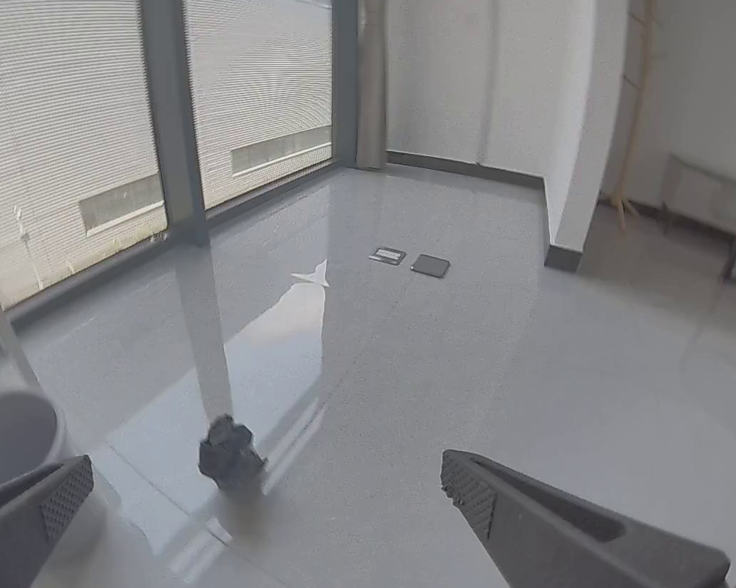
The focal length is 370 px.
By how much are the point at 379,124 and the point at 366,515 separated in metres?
2.360

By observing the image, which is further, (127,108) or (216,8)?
(216,8)

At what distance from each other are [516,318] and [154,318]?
110.6 centimetres

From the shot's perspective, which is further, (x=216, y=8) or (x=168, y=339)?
(x=216, y=8)

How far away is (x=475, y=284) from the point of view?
4.314 feet

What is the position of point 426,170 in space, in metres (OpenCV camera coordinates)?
(0.443, -0.876, 2.649)

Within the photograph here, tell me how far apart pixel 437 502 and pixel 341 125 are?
2.394m

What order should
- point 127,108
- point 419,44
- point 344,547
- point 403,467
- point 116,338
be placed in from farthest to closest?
point 419,44
point 127,108
point 116,338
point 403,467
point 344,547

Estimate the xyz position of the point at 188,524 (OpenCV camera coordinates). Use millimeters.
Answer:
(-281, 404, 520)

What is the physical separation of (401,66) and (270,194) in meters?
1.426

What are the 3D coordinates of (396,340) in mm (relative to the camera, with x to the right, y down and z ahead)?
(78, 124, 1017)

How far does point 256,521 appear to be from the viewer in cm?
55.7

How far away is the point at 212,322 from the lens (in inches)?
38.99

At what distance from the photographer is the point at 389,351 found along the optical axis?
97.8 cm

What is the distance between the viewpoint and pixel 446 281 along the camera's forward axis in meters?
1.313

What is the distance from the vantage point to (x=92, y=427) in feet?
2.050

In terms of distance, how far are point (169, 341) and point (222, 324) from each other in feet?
0.523

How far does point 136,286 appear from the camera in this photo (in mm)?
1093

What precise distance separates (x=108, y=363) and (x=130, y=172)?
75.5 cm

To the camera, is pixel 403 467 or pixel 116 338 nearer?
pixel 403 467

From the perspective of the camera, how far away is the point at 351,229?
1.633 m

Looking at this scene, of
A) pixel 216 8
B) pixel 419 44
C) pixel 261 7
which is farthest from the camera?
pixel 419 44

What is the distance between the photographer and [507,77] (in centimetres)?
222.7
